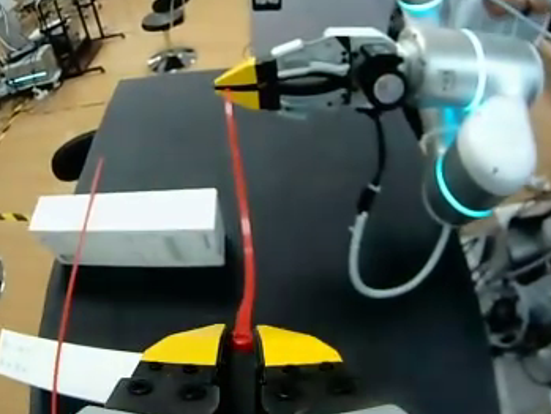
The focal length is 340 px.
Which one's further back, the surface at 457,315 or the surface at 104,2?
The surface at 104,2.
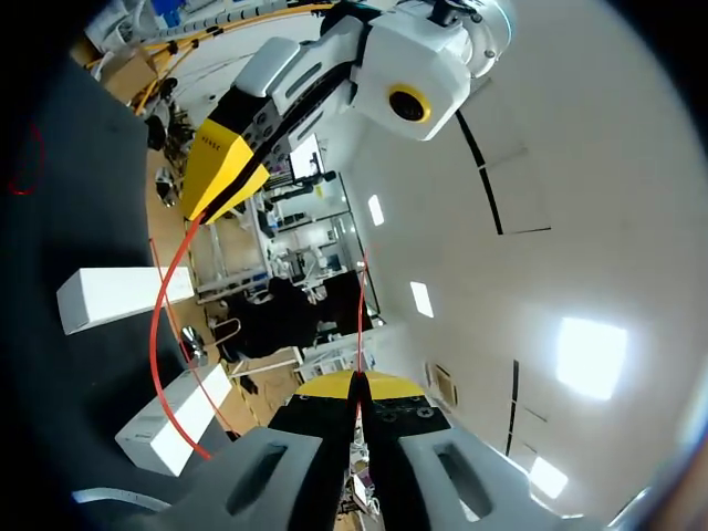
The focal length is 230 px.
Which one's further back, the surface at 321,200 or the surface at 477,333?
The surface at 321,200.
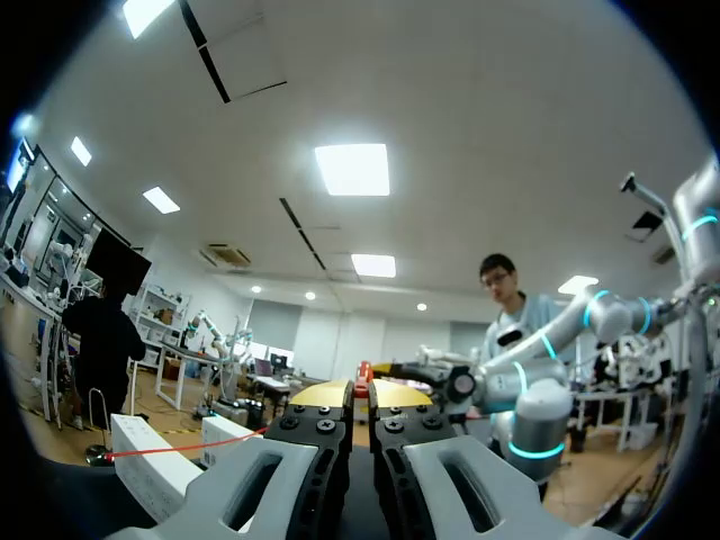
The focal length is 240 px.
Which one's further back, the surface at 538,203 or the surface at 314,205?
The surface at 314,205.
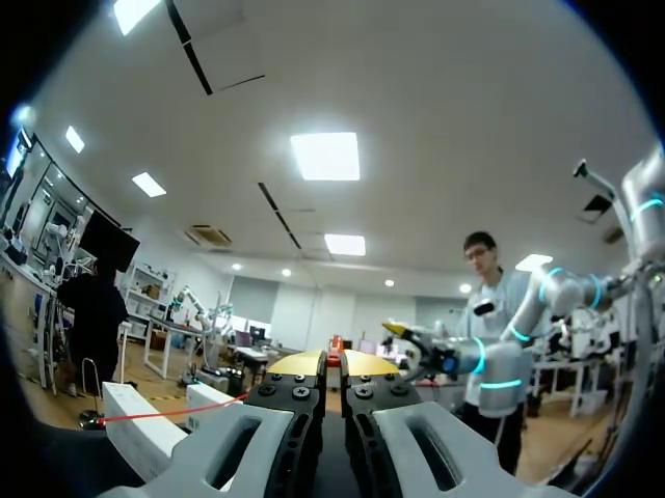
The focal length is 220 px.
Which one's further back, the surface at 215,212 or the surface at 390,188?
The surface at 215,212.
